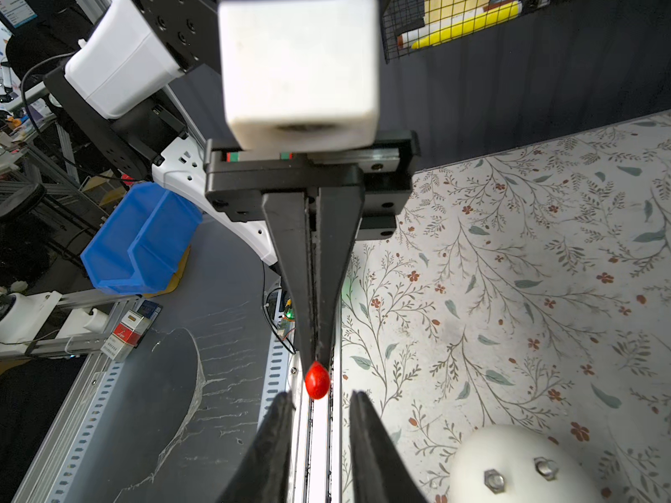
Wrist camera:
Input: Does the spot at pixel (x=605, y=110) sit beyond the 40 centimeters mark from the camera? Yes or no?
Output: yes
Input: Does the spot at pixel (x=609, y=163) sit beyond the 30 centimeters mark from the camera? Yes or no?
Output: yes
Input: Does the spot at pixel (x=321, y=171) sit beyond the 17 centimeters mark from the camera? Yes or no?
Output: no
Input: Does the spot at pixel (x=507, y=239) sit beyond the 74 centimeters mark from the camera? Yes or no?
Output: no
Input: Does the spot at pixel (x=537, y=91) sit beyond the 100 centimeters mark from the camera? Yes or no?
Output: no
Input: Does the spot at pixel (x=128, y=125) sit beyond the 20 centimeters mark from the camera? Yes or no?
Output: yes
